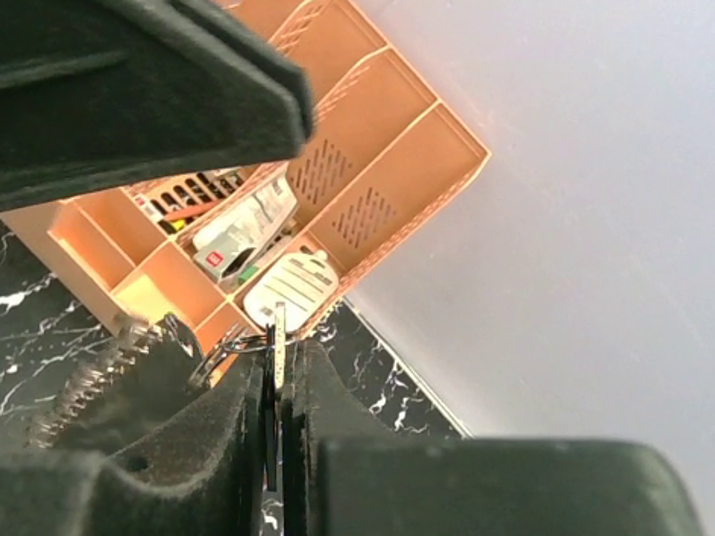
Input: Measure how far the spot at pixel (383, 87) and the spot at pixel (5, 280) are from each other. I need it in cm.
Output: 43.5 cm
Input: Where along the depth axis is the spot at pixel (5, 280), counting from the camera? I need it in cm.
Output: 52.4 cm
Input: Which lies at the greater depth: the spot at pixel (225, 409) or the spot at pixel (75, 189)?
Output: the spot at pixel (75, 189)
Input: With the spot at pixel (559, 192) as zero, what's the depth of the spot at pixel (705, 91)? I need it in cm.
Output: -9.0 cm
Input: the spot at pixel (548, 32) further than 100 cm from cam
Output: no
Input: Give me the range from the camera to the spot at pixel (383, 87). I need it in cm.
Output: 67.0 cm
